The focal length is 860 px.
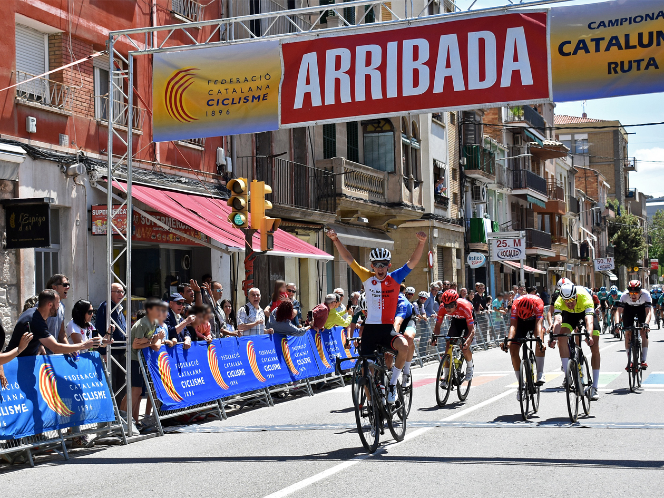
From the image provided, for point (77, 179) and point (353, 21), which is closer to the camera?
point (77, 179)

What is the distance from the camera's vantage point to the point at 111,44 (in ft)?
36.7

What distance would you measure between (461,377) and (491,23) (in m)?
5.09

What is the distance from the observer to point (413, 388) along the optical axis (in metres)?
15.4

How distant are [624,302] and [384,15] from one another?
21.8 meters

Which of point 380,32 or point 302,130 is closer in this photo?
point 380,32

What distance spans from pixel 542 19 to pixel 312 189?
14.2 meters

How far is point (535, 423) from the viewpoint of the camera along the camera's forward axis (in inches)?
410

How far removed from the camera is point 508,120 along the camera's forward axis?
160 ft

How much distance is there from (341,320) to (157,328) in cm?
615

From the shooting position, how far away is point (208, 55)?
1217 centimetres

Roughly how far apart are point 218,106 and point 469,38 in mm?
3655

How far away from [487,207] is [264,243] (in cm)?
3221

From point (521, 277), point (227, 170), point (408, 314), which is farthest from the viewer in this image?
point (521, 277)

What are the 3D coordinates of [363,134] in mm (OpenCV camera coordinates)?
(1112, -4006, 29822)

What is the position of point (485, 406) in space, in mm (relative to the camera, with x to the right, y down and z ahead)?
(2177, 2233, 12151)

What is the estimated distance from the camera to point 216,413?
40.0 feet

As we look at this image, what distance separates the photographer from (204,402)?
1202cm

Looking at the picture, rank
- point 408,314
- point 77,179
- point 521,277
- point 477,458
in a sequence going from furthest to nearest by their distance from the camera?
point 521,277
point 77,179
point 408,314
point 477,458

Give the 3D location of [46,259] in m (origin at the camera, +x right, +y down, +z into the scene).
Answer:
(-5.12, 0.18, 15.37)

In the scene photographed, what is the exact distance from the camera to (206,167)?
20.3 meters

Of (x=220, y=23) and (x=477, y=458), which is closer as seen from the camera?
(x=477, y=458)

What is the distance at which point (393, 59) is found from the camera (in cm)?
1143
